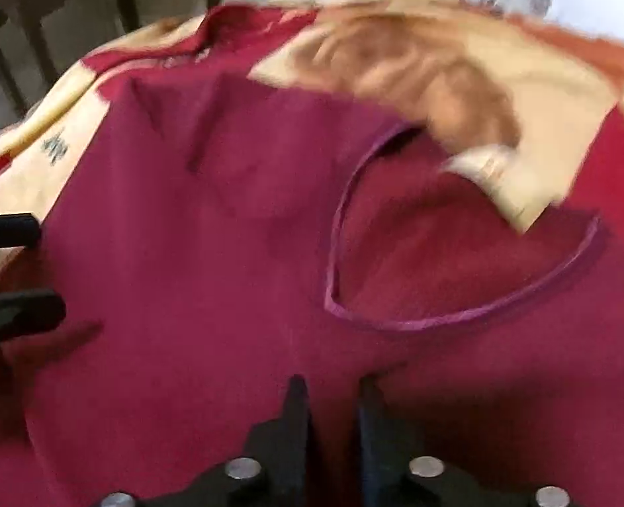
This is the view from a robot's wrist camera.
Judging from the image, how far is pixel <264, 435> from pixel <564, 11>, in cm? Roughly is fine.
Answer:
72 centimetres
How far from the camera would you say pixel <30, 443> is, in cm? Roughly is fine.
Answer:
13 centimetres
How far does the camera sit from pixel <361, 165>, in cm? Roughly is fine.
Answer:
17 centimetres
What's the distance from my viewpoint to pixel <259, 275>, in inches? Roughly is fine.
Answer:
6 inches
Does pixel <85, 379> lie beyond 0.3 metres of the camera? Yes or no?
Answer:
No
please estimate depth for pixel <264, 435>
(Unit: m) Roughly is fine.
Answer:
0.09 metres
